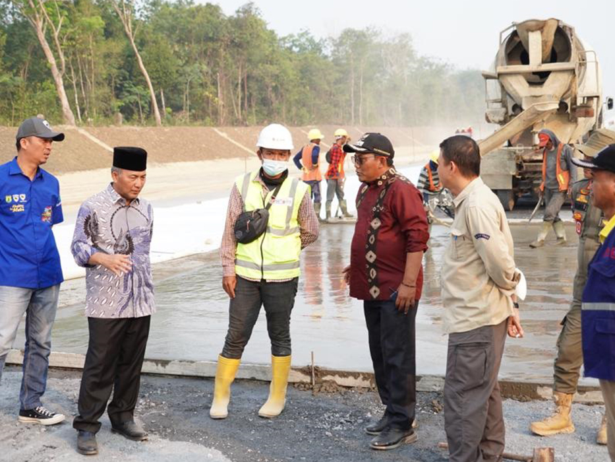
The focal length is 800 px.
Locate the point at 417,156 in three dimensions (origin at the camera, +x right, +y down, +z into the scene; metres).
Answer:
(7.63, -5.19, 55.47)

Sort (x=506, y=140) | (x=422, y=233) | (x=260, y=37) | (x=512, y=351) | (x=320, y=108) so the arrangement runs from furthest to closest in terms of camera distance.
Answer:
1. (x=320, y=108)
2. (x=260, y=37)
3. (x=506, y=140)
4. (x=512, y=351)
5. (x=422, y=233)

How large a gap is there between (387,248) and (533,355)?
6.79 ft

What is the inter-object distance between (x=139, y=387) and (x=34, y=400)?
26.6 inches

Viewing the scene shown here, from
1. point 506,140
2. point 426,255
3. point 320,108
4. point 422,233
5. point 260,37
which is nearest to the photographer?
point 422,233

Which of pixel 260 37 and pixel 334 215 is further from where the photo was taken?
pixel 260 37

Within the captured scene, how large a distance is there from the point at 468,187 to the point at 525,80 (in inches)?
483

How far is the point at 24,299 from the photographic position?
198 inches

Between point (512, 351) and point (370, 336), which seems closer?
point (370, 336)

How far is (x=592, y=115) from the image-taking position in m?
15.7

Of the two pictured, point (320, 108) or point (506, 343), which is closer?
point (506, 343)

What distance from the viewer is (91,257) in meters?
4.67

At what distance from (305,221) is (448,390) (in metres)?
1.71

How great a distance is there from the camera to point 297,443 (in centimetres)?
477

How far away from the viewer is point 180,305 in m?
8.35

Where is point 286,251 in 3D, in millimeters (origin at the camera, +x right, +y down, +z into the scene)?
(-138, 136, 5217)

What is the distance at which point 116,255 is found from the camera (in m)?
4.66

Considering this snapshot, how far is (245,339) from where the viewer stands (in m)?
5.33

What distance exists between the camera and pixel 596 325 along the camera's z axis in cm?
344

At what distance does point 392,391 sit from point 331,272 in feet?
18.4

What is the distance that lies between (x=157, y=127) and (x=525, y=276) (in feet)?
113

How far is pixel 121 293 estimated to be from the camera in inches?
188

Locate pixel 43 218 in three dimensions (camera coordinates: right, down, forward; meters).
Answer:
(-1.72, -0.08, 5.15)
